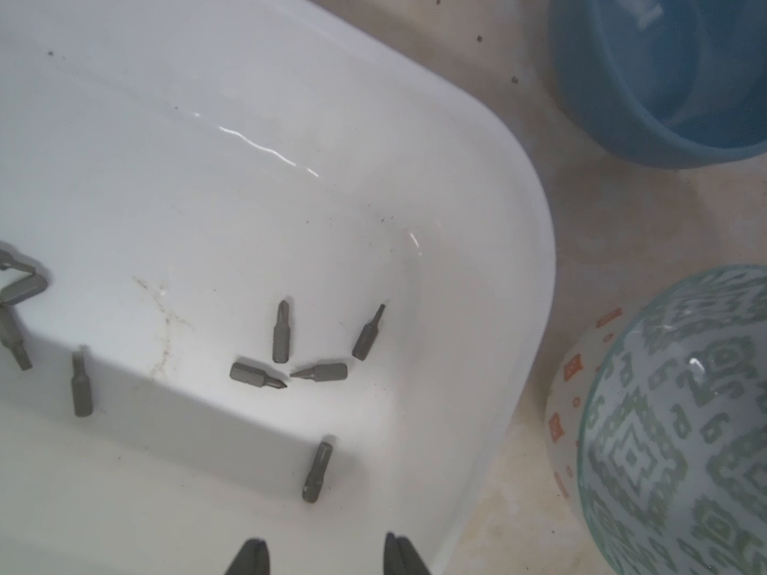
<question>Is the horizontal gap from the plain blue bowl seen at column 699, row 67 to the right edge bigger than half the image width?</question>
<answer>no</answer>
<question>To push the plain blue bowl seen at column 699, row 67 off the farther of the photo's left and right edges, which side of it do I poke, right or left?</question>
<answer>right</answer>
